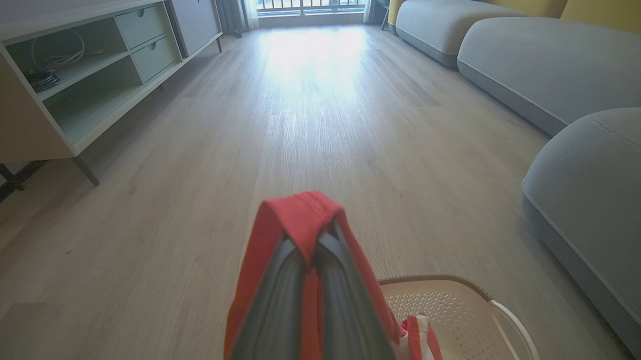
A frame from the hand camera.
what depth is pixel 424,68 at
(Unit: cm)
170.7 cm
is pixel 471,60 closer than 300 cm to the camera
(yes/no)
yes
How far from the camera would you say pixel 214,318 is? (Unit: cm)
53.4 cm
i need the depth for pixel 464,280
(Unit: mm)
403 mm
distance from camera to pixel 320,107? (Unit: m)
1.319 m
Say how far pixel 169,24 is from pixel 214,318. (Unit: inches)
62.1 in
